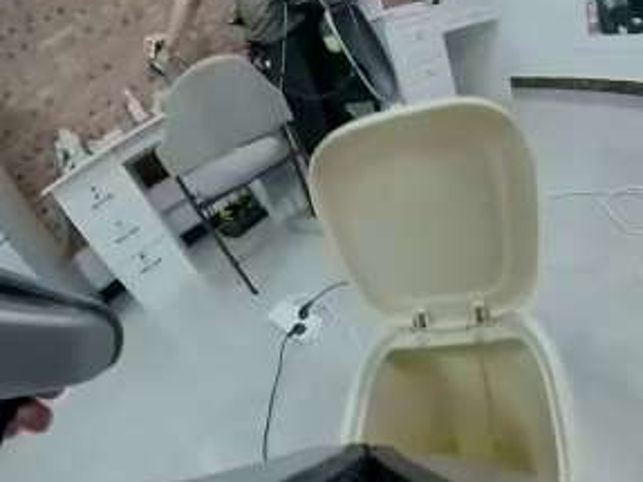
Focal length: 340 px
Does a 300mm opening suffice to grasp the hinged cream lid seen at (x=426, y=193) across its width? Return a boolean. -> true
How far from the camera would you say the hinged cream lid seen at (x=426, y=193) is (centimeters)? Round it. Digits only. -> 27
